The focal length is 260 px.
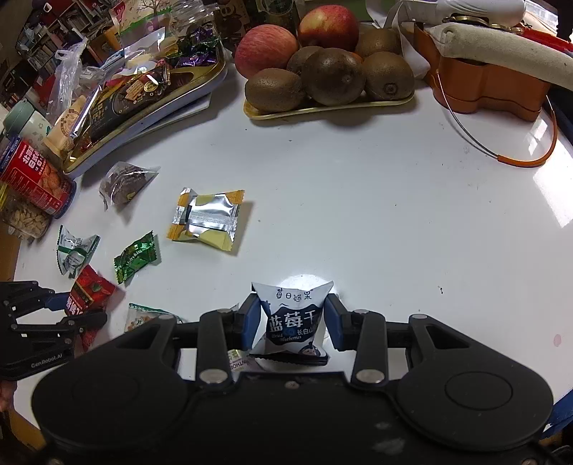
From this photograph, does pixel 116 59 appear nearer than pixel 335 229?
No

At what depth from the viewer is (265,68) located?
9.66 inches

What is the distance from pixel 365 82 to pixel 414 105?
0.071 meters

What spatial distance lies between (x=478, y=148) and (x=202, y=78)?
31.5cm

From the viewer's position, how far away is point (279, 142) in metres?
0.261

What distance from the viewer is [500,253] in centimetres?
16.7

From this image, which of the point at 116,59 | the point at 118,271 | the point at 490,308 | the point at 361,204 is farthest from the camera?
the point at 116,59

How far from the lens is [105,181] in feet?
0.841

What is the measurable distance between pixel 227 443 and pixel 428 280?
6.98 inches

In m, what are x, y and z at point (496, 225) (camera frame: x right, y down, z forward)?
(0.169, -0.008, 0.176)

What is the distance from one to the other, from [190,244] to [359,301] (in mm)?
156

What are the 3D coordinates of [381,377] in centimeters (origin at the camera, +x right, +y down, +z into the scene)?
(2.1, 3.4, 5.4)

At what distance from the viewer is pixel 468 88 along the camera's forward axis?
0.200 metres

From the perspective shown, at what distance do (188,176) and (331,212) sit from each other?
16.2 centimetres

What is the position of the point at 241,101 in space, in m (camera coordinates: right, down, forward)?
(-0.066, -0.170, 0.308)

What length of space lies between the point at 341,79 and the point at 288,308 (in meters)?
0.191

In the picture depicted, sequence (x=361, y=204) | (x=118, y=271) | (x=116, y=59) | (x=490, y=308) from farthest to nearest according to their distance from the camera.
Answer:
(x=116, y=59), (x=118, y=271), (x=361, y=204), (x=490, y=308)

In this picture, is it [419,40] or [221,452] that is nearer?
[221,452]

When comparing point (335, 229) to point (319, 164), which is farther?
point (319, 164)

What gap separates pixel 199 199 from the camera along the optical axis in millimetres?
227

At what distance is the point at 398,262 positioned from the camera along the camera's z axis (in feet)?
0.611

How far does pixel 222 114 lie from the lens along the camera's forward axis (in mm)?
305

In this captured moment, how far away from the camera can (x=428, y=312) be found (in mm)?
167
